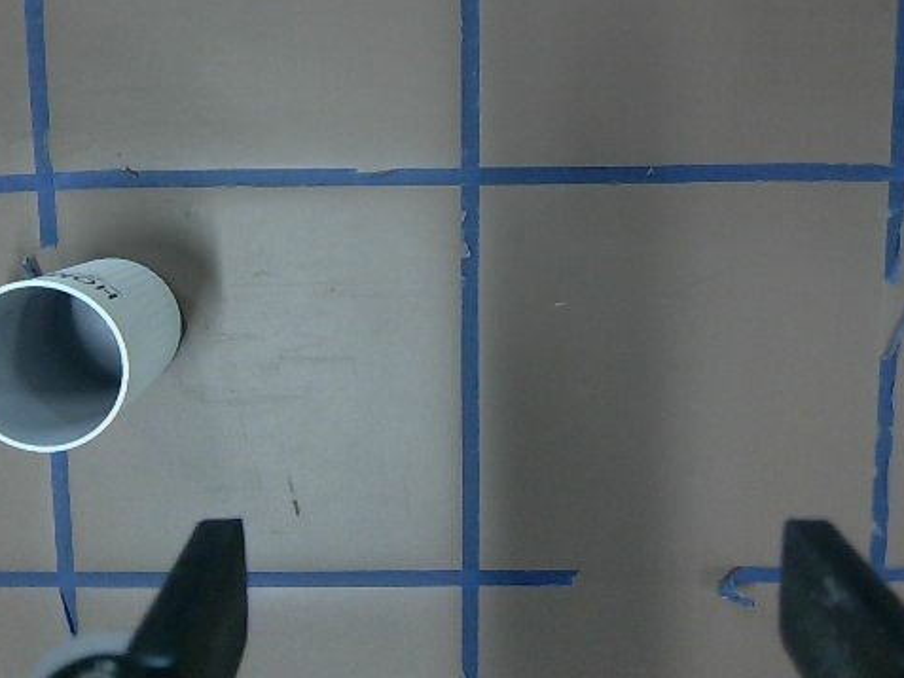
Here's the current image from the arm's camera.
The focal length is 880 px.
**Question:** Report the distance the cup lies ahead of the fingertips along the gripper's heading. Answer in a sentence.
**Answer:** I'd say 32.9 cm.

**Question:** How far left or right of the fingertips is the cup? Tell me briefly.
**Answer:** Looks like 23.5 cm to the left.

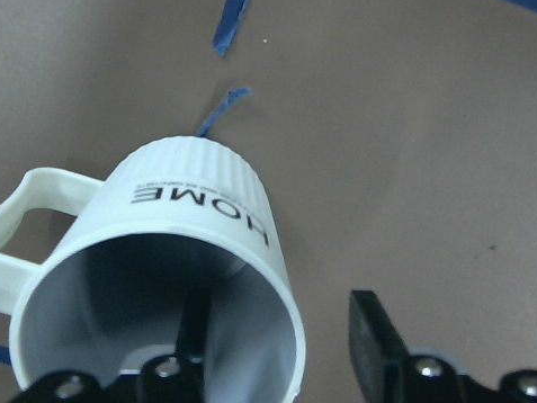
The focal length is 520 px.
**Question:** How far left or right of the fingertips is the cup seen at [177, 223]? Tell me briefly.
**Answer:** Looks like 2.9 cm to the left.

